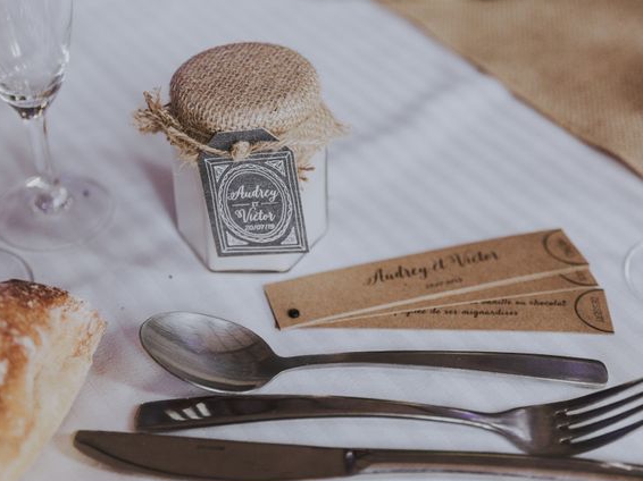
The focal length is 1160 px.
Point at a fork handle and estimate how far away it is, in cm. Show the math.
Location: (286, 408)
Edges: (136, 415), (487, 415)
Size in pixels = 487 − 136 = 351 px
True size ≈ 12.7 cm
Distance = focal length × true size ÷ size in pixels = 1160 × 12.7 ÷ 351 = 42.0 cm
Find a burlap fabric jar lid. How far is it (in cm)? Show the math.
Location: (244, 103)
Edges: (147, 101), (324, 103)
Size in pixels = √((324 − 147)² + (103 − 101)²) = 177 px
True size ≈ 7.0 cm
Distance = focal length × true size ÷ size in pixels = 1160 × 7.0 ÷ 177 = 45.9 cm
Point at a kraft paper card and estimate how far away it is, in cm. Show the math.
Location: (422, 277)
Edges: (272, 306), (576, 250)
Size in pixels = √((576 − 272)² + (306 − 250)²) = 309 px
True size ≈ 12.9 cm
Distance = focal length × true size ÷ size in pixels = 1160 × 12.9 ÷ 309 = 48.4 cm
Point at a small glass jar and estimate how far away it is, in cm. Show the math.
Location: (252, 149)
Edges: (234, 44), (259, 269)
Size in pixels = √((259 − 234)² + (269 − 44)²) = 226 px
True size ≈ 9.0 cm
Distance = focal length × true size ÷ size in pixels = 1160 × 9.0 ÷ 226 = 46.2 cm
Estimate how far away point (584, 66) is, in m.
0.62
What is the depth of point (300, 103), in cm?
45.2
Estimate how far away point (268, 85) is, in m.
0.46
